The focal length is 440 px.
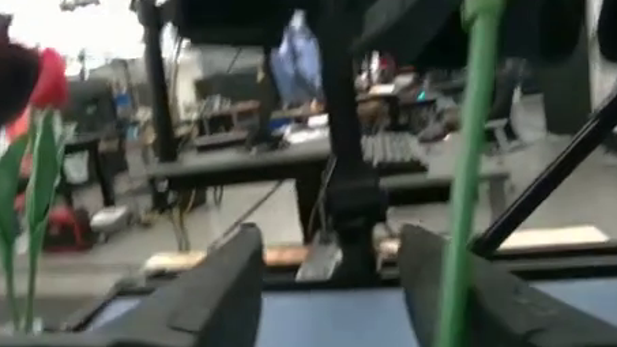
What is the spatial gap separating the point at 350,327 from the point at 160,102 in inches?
28.09

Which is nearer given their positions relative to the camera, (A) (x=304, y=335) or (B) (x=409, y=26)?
(B) (x=409, y=26)

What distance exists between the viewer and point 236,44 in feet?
0.56

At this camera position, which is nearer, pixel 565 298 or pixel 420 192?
pixel 565 298

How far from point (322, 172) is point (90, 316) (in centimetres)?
50.3

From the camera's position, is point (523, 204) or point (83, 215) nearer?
point (523, 204)

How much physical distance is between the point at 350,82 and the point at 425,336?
18.70 inches

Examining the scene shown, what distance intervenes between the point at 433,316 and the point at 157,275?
27.09 inches

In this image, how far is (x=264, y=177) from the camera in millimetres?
945

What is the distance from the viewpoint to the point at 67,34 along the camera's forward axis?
402.4 centimetres

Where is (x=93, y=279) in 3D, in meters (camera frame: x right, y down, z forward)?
(-1.515, 0.746, 3.046)

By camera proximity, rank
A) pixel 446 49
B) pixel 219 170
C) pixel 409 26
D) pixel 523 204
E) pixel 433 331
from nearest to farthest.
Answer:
pixel 433 331 → pixel 409 26 → pixel 446 49 → pixel 523 204 → pixel 219 170

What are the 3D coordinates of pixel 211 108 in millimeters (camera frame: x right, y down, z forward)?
(-1013, -685, 4566)

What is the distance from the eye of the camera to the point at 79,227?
359.6 cm

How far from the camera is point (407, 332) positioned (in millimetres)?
491

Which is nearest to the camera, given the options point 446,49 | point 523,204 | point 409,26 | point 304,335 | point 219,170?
point 409,26

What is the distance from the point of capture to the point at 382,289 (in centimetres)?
60.0

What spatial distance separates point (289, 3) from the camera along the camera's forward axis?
0.16 meters

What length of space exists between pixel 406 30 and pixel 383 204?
1.619 feet

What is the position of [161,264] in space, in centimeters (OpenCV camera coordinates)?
(-25.3, 15.6, 74.9)

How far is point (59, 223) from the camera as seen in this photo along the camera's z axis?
141.39 inches

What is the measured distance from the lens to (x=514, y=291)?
0.237 feet

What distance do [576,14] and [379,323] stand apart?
44.6 cm
